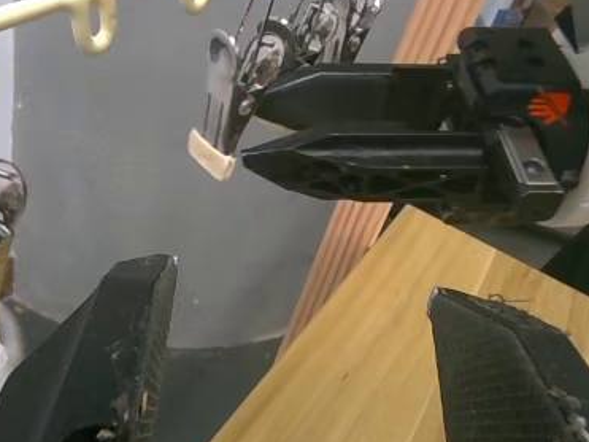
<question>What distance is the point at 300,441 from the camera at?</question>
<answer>35.9cm</answer>
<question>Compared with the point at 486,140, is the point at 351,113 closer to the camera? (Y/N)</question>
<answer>N</answer>
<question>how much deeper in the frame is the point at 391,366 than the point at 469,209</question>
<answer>22.9cm</answer>
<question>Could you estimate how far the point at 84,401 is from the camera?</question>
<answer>6.2cm</answer>
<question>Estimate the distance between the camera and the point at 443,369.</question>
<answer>10.0cm</answer>
